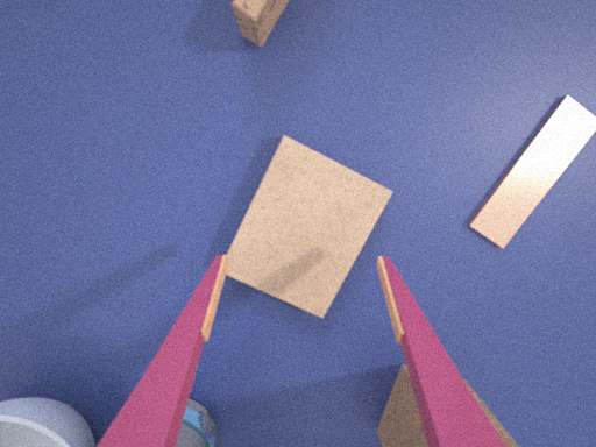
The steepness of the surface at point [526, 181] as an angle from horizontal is 0°.
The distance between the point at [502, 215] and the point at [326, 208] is 10 centimeters.
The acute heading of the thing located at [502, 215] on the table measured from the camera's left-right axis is 57°.
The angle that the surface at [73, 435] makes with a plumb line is 10°.
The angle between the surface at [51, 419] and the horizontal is 80°.
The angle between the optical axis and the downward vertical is 12°.
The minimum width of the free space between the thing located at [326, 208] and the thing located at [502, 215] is 5 centimeters.
